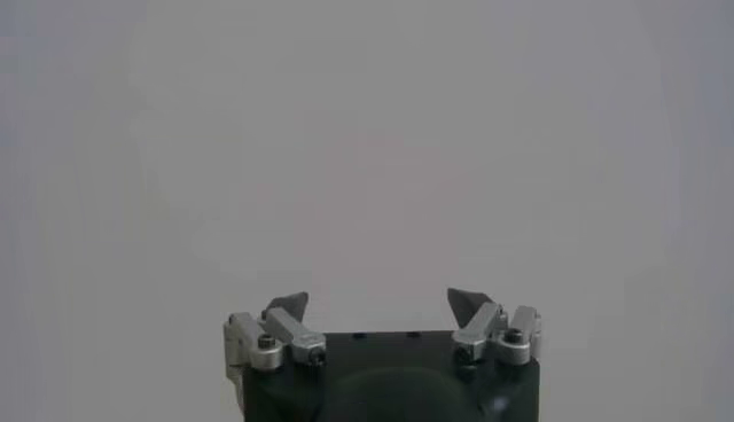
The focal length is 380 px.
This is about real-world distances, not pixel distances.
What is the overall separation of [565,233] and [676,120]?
0.608 feet

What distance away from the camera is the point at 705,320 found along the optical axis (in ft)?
1.37

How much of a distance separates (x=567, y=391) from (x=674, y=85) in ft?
1.25

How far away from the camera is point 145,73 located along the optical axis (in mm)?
518

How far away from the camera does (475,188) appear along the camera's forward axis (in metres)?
0.47

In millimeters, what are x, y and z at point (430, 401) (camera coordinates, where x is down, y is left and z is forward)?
(60, -20, 122)

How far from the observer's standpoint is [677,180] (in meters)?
0.42

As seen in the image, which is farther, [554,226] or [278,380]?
[554,226]

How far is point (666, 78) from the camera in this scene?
45.0 cm

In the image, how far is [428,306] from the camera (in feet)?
1.46

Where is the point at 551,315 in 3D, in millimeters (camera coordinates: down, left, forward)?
(111, -205, 425)

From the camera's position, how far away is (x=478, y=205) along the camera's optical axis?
1.522 feet

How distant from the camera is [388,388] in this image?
5.16 inches

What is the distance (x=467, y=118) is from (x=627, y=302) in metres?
0.28

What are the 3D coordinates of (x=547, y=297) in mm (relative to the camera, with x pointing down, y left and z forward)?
(90, -202, 426)

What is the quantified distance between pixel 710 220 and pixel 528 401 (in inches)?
17.17

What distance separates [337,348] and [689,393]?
0.47 m

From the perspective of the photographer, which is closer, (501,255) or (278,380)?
(278,380)

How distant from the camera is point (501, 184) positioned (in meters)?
0.46

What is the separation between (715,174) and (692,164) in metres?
0.03

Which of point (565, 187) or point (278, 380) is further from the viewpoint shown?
point (565, 187)
